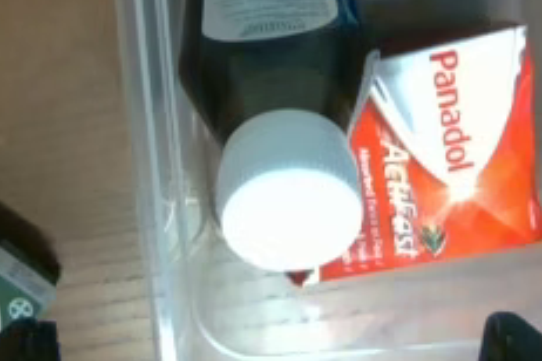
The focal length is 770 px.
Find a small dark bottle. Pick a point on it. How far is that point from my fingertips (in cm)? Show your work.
Where the fingertips would meet: at (242, 355), depth ~ 9.5 cm
Small dark bottle: at (278, 45), depth ~ 18.0 cm
Forward = object depth - fingertip depth = 18.0 - 9.5 = 8.5 cm
Right of the fingertips ~ 0.8 cm
Down from the fingertips ~ -4.3 cm
Total distance = sqrt(forward**2 + right**2 + down**2) = sqrt(8.5**2 + 0.8**2 + (-4.3)**2) = 9.6 cm
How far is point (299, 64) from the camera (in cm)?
17.9
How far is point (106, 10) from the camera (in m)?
0.258
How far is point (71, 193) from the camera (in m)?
0.269
